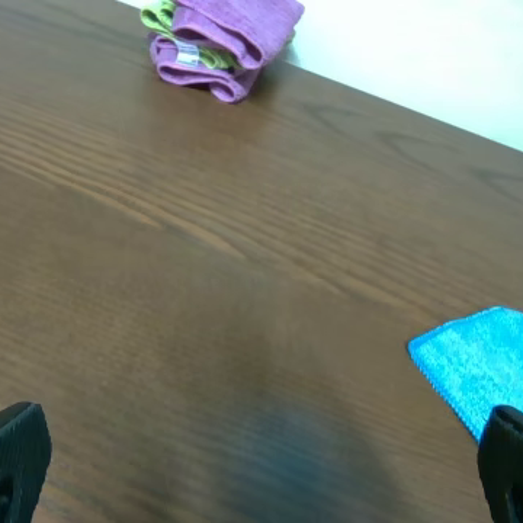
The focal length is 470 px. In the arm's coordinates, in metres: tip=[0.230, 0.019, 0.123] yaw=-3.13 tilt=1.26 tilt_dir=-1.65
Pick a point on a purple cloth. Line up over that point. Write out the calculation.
Purple cloth: pixel (230, 86)
Spot straight below the gripper: below the image
Gap right in the image ≈ 0.000 m
Gap up in the image ≈ 0.401 m
Image right, in the arm's axes = (cos(yaw), sin(yaw)) = (cos(-3.13), sin(-3.13)) = (-1.000, -0.012)
Image up, in the arm's axes = (-sin(yaw), cos(yaw)) = (0.012, -1.000)
Move = gap right × image right + gap up × image up = 0.000 × (-1.000, -0.012) + 0.401 × (0.012, -1.000) = (0.005, -0.401) m
Target = tip + move = (0.230, 0.019) + (0.005, -0.401) = (0.235, -0.382) m
Distance to move = √(0.005² + (-0.401)²) = 0.401 m
Lined up before moving (within 0.02 m)? 0.401 ≥ 0.02, so no
